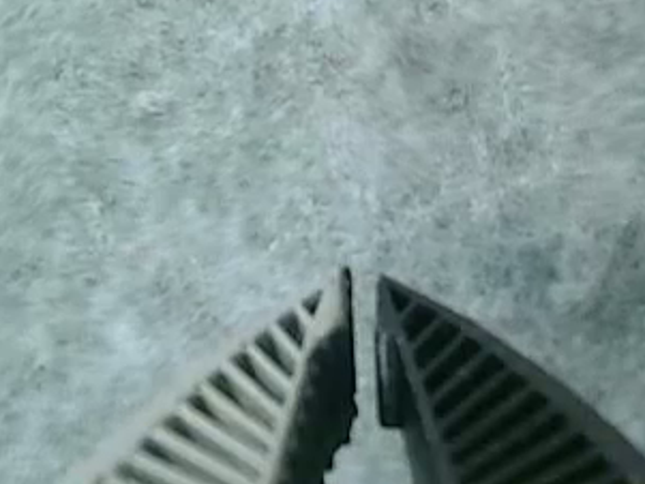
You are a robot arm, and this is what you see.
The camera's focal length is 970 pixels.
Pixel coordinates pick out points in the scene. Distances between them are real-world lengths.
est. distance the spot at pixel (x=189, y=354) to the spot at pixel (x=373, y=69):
6.2 centimetres
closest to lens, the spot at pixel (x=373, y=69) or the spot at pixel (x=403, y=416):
The spot at pixel (x=403, y=416)
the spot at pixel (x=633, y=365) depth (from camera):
15.8 centimetres
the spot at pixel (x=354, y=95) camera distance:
18.1 centimetres
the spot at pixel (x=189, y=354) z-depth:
17.3 centimetres
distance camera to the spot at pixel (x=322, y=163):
17.8 centimetres
